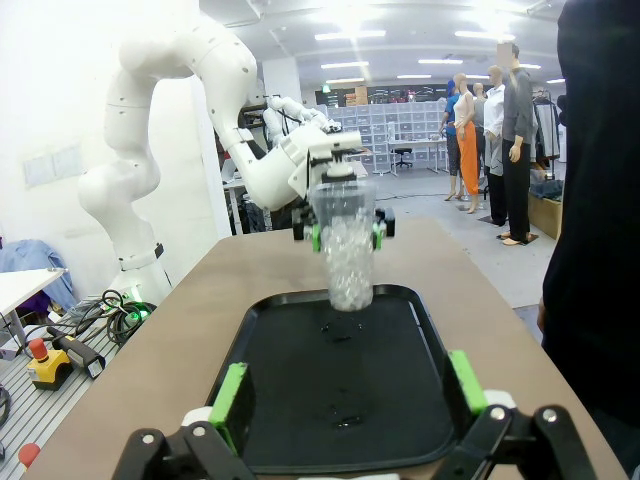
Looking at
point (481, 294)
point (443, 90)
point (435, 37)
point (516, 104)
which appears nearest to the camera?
point (481, 294)

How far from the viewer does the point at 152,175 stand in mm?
838

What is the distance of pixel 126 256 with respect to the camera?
80.2 cm

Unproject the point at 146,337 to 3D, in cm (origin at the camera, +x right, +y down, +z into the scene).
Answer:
(-26.3, 13.5, 52.4)

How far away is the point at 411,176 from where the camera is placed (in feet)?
19.58

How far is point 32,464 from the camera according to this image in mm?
259

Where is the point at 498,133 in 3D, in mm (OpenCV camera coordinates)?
(1806, -1152, 3118)

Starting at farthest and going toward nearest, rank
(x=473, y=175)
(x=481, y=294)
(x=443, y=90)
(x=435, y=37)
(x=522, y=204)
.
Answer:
(x=443, y=90)
(x=435, y=37)
(x=473, y=175)
(x=522, y=204)
(x=481, y=294)

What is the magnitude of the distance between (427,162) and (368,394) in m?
5.91

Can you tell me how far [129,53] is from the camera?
23.88 inches

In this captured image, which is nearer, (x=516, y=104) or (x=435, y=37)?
(x=516, y=104)

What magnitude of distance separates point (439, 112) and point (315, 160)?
225.57 inches

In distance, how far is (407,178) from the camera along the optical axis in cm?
587.2

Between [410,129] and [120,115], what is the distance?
5504 mm

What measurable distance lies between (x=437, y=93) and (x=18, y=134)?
5.62 m

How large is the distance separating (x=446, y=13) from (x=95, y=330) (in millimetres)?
5085

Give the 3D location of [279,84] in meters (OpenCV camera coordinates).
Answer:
(-0.539, -2.672, 5.407)

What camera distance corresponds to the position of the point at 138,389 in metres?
0.40

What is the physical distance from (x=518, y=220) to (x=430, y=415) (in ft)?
10.33

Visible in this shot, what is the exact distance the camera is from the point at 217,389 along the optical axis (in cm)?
38.2

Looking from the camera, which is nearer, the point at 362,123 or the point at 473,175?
the point at 473,175

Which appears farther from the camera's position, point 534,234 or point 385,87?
point 385,87

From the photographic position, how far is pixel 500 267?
2553mm
